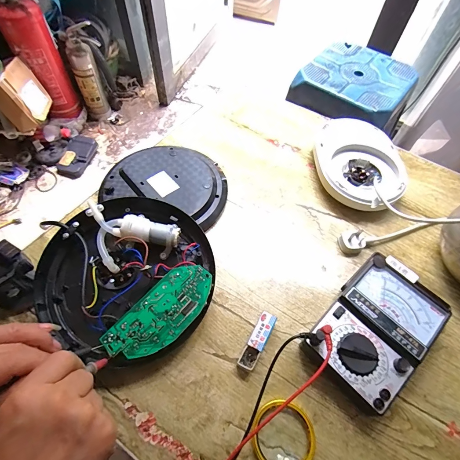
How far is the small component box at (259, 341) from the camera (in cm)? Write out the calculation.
Endpoints: (271, 314), (243, 369)
True size ~ 7.8 cm
Apparent size = sqrt((271 - 243)**2 + (369 - 314)**2) = 62 px
Focal length ~ 290 px
Distance from the camera = focal length * true size / apparent size = 290 * 7.8 / 62 = 36.5 cm
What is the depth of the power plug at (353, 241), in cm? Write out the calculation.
Endpoints: (337, 242), (366, 242)
True size ~ 4.5 cm
Apparent size = 366 - 337 = 29 px
Distance from the camera = focal length * true size / apparent size = 290 * 4.5 / 29 = 45.0 cm
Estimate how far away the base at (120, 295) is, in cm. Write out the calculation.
Endpoints: (33, 280), (215, 279)
True size ~ 24.2 cm
Apparent size = sqrt((215 - 33)**2 + (280 - 279)**2) = 182 px
Distance from the camera = focal length * true size / apparent size = 290 * 24.2 / 182 = 38.6 cm
